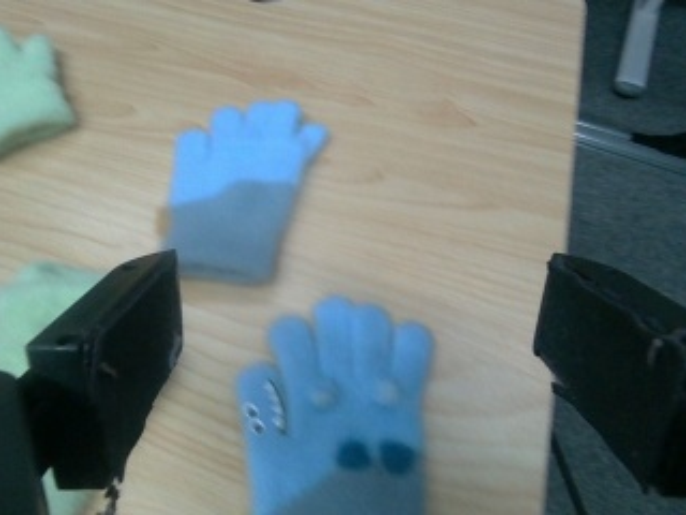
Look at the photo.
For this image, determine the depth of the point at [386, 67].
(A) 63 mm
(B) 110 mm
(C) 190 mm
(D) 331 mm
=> D
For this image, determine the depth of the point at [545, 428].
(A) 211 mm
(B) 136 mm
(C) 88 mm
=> A
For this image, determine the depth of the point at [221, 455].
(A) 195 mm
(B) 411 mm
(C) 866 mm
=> A
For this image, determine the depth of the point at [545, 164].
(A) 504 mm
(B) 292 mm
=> B
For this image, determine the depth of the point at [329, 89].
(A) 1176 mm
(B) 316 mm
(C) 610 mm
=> B
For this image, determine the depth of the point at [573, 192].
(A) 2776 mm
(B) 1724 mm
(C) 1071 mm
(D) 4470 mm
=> C
